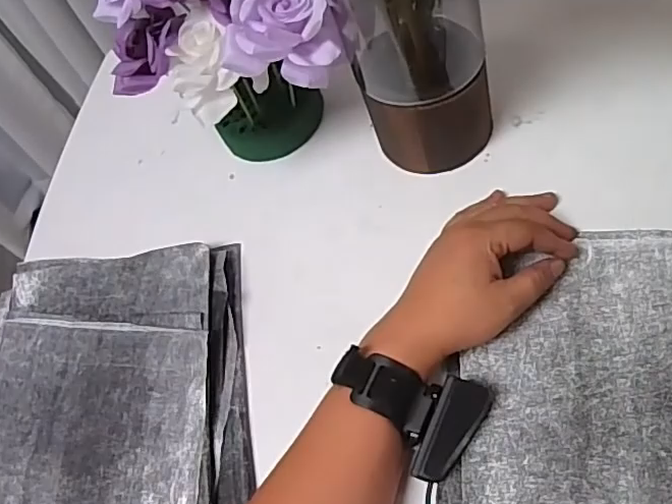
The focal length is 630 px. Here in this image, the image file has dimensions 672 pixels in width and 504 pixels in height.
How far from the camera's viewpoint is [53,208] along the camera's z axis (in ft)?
2.075

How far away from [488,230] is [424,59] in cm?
13.4

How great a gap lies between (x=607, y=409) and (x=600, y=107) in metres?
0.260

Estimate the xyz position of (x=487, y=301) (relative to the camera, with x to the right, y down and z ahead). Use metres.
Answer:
(0.096, 0.031, 0.391)

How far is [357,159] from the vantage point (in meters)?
0.529

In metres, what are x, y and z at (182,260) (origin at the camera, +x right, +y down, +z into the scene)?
(-0.130, 0.006, 0.517)

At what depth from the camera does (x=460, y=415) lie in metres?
0.385

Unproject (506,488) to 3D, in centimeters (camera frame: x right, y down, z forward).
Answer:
(10.5, 15.3, 37.2)

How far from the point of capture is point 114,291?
21.21 inches

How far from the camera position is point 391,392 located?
376mm

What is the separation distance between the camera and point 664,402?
37.0 centimetres

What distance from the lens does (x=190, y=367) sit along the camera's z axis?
0.469 metres

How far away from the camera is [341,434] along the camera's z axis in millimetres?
368

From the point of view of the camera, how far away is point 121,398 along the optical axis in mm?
490
